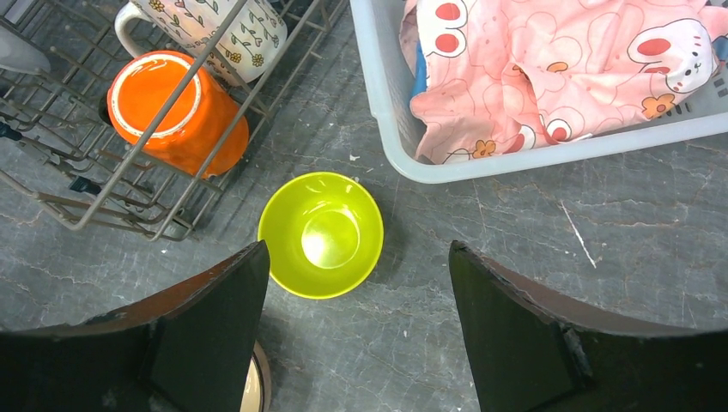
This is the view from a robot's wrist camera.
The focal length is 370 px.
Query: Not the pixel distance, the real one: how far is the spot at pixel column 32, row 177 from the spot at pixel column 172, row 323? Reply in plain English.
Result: Around 51.3 centimeters, point to point.
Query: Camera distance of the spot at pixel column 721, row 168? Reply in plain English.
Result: Roughly 34.6 centimeters from the viewpoint.
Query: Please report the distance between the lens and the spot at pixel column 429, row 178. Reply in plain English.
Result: Roughly 27.1 centimeters.
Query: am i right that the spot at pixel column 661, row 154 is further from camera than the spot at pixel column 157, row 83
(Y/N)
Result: Y.
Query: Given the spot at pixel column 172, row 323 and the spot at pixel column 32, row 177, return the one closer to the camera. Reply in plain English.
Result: Going with the spot at pixel column 172, row 323.
